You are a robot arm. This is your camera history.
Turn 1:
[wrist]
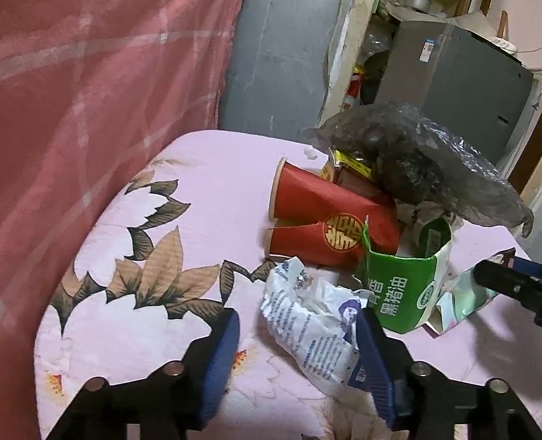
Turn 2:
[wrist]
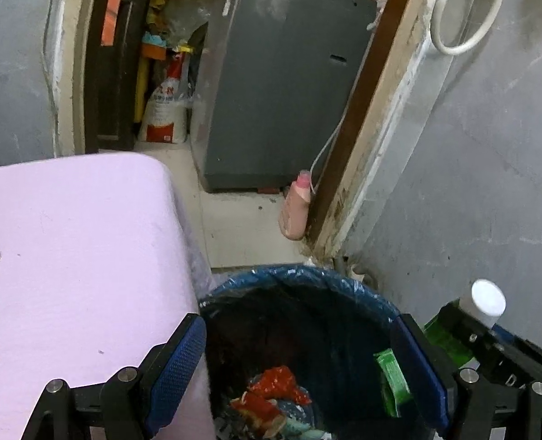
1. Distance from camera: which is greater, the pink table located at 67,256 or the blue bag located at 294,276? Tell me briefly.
Looks like the blue bag.
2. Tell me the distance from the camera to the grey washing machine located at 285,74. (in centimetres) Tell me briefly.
About 84.3 cm from the camera.
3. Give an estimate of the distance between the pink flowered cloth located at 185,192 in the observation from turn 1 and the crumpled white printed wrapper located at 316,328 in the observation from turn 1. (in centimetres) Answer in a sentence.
My estimate is 15.6 cm.
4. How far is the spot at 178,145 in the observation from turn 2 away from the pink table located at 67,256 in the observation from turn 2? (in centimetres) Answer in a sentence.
I'd say 133.6 cm.
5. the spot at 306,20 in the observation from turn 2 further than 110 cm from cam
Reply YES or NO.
NO
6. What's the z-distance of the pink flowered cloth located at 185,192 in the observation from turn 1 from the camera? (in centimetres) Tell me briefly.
Estimated at 21.9 cm.
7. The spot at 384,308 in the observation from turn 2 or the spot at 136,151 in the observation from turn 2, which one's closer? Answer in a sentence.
The spot at 384,308 in the observation from turn 2 is closer.
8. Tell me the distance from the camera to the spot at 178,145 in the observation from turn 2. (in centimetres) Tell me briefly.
Depth: 135.4 cm.
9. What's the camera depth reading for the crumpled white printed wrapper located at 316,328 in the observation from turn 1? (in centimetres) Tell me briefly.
Somewhere near 11.0 cm.
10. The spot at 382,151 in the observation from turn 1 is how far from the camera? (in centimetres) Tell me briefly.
14.9 cm, roughly.
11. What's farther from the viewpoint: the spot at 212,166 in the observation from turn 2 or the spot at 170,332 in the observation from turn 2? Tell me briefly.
the spot at 212,166 in the observation from turn 2
